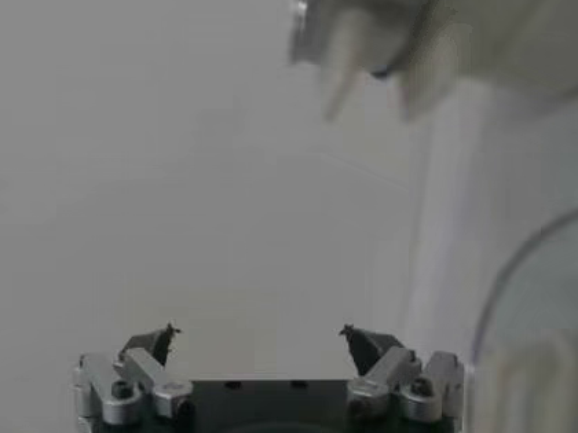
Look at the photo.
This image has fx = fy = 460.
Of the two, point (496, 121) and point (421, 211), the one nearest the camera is point (496, 121).
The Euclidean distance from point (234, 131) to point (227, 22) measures 158 mm.
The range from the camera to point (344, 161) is 657 mm.
